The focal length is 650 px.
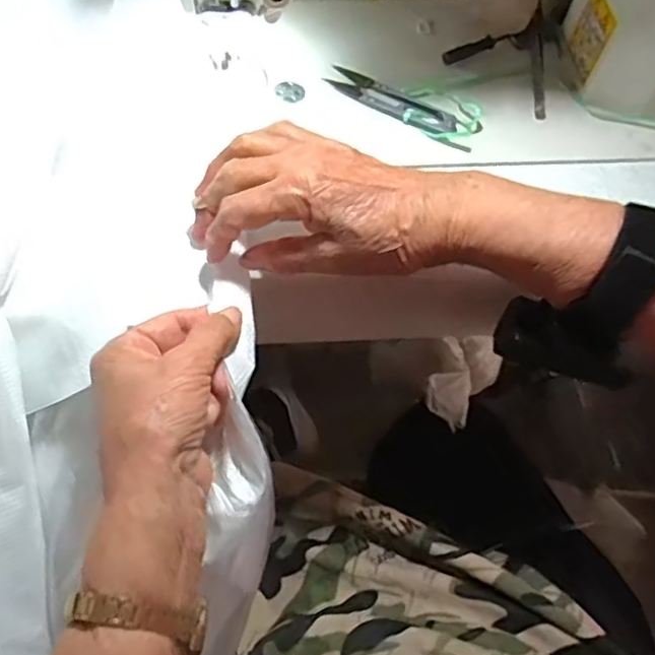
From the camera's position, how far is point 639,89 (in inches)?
17.02

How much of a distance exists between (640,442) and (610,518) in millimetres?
123

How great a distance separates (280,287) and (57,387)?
147mm

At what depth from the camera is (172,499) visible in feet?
0.913

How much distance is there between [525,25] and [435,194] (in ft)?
0.724

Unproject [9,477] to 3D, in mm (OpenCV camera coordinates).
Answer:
(-168, 79, 338)

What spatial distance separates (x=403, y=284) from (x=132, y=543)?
0.225 meters

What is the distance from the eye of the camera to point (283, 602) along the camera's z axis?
0.487 m

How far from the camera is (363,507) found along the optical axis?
1.625ft

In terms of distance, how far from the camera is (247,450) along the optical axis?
1.055 ft

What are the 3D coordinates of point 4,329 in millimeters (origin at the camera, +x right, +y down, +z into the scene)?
(-174, 1, 338)

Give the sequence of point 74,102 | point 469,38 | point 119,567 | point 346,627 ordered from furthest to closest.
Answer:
point 469,38 > point 346,627 > point 74,102 > point 119,567

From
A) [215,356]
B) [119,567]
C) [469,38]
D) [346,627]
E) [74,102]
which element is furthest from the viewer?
[469,38]

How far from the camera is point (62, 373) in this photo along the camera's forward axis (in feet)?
1.162

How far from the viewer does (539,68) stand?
0.459 m

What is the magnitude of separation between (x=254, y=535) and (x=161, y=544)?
0.064 meters

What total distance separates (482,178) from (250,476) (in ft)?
0.631

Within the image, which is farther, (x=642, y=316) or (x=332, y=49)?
(x=332, y=49)

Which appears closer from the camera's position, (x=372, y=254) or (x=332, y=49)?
(x=372, y=254)

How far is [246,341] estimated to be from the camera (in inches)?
13.94

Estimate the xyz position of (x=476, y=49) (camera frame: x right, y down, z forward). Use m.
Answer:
(0.108, -0.203, 0.465)

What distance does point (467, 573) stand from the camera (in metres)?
0.467

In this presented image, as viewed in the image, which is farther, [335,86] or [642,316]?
[335,86]
